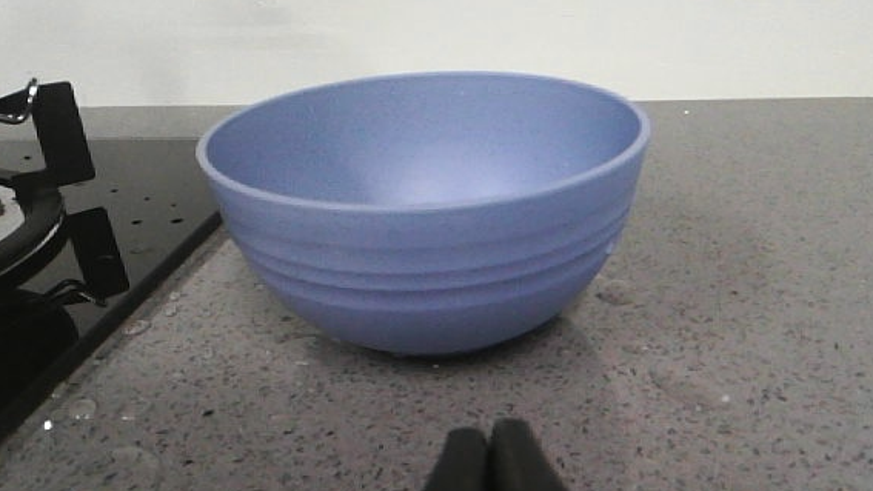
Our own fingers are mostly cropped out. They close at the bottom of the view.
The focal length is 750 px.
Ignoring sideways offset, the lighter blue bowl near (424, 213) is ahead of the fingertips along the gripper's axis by 8.6 centimeters.
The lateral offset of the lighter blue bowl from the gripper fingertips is 1.7 centimeters left.
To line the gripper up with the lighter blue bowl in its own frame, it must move 1.9 centimeters up.
